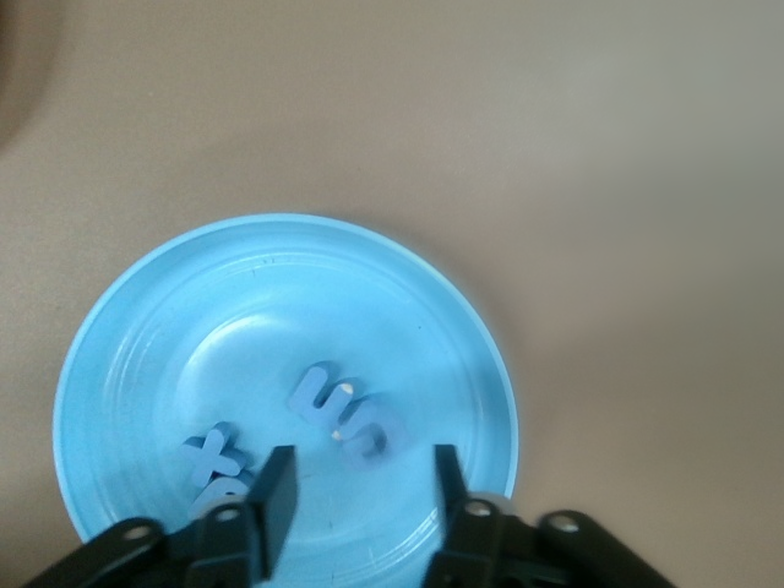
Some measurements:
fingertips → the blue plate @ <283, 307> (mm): 85
